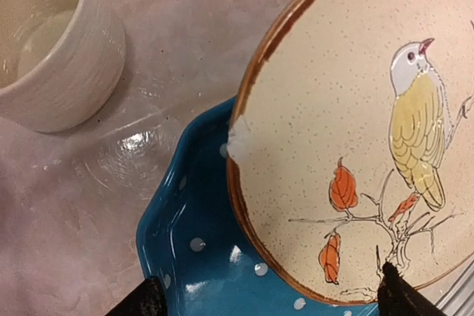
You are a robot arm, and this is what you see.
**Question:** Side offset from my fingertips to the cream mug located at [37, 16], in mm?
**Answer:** About 159mm left, I think.

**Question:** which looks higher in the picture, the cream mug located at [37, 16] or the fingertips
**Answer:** The cream mug located at [37, 16] is higher in the picture.

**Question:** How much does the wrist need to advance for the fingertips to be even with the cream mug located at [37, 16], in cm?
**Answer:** 10.9cm or so.

